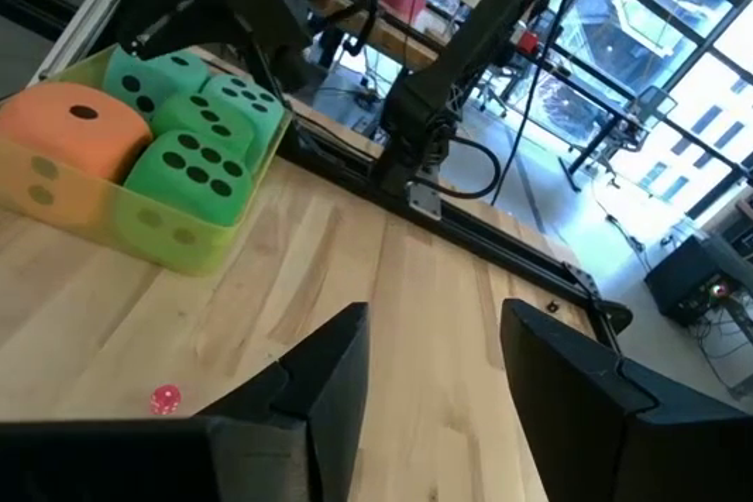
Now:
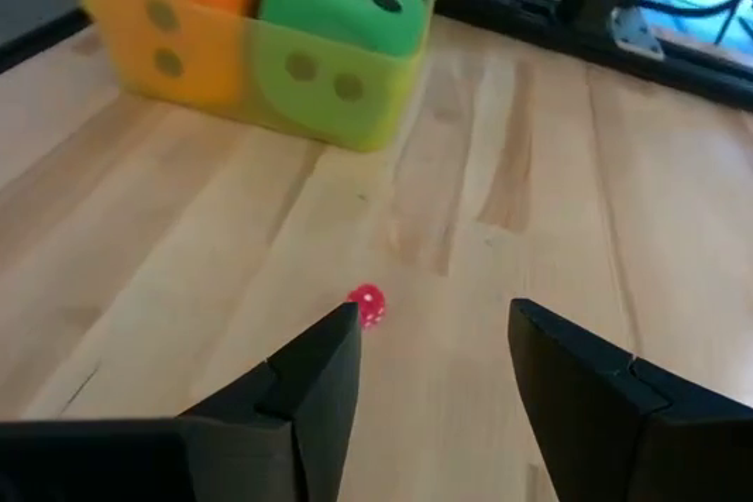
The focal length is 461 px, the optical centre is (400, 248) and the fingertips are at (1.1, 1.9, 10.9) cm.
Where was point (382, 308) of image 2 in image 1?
[176, 402]
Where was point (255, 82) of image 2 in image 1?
[112, 220]
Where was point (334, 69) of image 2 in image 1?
[174, 225]
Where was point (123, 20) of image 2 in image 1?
[8, 163]
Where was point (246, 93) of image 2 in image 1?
[103, 225]
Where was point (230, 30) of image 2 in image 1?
[98, 188]
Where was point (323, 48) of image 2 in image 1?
[168, 212]
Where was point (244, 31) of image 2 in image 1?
[109, 190]
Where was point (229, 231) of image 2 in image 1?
[68, 336]
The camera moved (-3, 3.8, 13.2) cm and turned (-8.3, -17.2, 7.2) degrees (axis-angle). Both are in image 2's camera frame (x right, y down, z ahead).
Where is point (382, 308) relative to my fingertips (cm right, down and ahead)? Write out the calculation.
Same point in image 1: (176, 402)
Lens distortion: small
Corrected for the turn = (176, 402) rotated by (8.3, 17.2, -7.2) degrees = (348, 336)
Parallax in x = 348 - 382 = -34 px
Pixels from centre = 348 - 400 = -52 px
Depth = (focal length × move right - pixels from centre × move ahead) / parallax = (461 × (-3) - (-52) × 13.2) / (-34) = (-1383 - (-686.4)) / (-34) = -696.6 / (-34) = 20.5 cm
Right of the camera = (x - centre x) × depth / focal length = (382 - 400) × 20.5 / 461 = -0.8 cm
Down from the camera = (y - centre y) × depth / focal length = (308 - 248) × 20.5 / 461 = 2.7 cm
From the fingertips = (right, down, depth) - fingertips = (-0.8, 2.7, 20.5) - (1.1, 1.9, 10.9) = (-1.9, 0.8, 9.6) cm
Would closing now pinch that exact spot? no
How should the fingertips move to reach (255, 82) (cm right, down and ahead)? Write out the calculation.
Same point in image 1: (112, 220)
Lens distortion: small
Corrected for the turn = (112, 220) rotated by (8.3, 17.2, -7.2) degrees = (271, 184)
Parallax in y = 184 - 82 = 102 px
Pixels from centre = 184 - 248 = -64 px
Depth = (focal length × move down - pixels from centre × move ahead) / parallax = (461 × 3.8 - (-64) × 13.2) / 102 = (1751.8 - (-844.8)) / 102 = 2596.6 / 102 = 25.5 cm
Right of the camera = (x - centre x) × depth / focal length = (255 - 400) × 25.5 / 461 = -8.0 cm
Down from the camera = (y - centre y) × depth / focal length = (82 - 248) × 25.5 / 461 = -9.2 cm
From the fingertips = (right, down, depth) - fingertips = (-8.0, -9.2, 25.5) - (1.1, 1.9, 10.9) = (-9.1, -11.1, 14.6) cm
Would closing now pinch that exact spot? no
